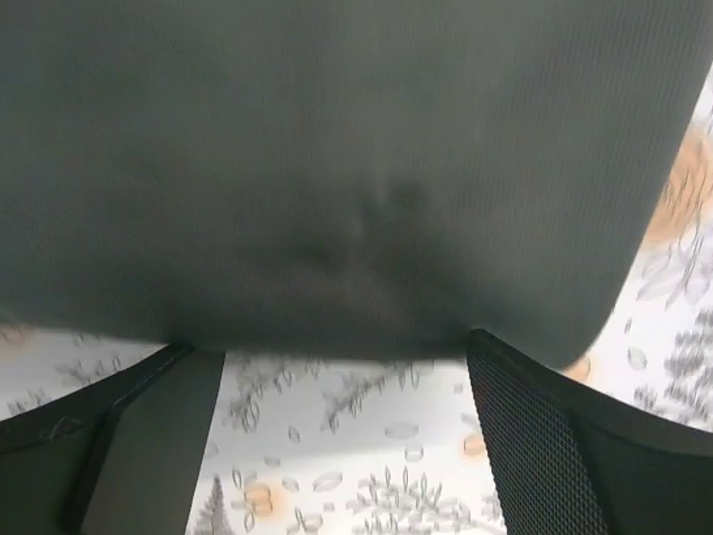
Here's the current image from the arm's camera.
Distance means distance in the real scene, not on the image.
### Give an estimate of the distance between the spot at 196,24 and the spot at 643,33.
10.7cm

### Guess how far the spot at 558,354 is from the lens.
16.5cm

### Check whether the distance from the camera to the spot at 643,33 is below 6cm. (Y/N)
N

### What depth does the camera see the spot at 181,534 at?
11.5cm

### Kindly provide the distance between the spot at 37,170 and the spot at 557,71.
12.8cm

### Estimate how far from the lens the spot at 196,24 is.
11.3cm

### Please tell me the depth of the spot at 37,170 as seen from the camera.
11.9cm

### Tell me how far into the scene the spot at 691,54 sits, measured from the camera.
13.0cm

